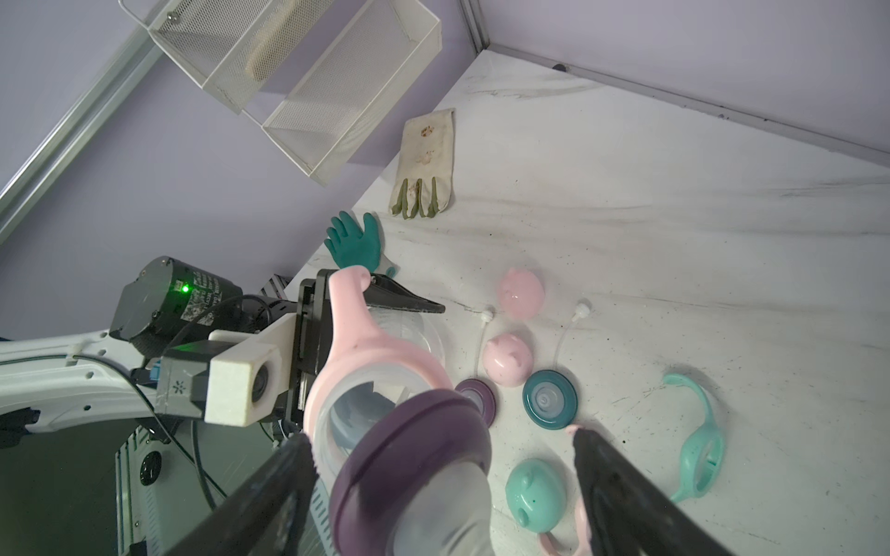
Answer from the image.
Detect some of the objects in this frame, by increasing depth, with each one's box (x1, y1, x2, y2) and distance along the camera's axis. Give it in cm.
- teal plastic handle ring: [663, 373, 725, 504], 30.8 cm
- teal round lid: [523, 370, 578, 430], 39.1 cm
- white mesh basket: [119, 0, 334, 113], 46.5 cm
- white mesh basket: [262, 0, 442, 185], 59.2 cm
- beige glove: [389, 108, 454, 219], 63.9 cm
- teal glove: [324, 211, 381, 272], 65.8 cm

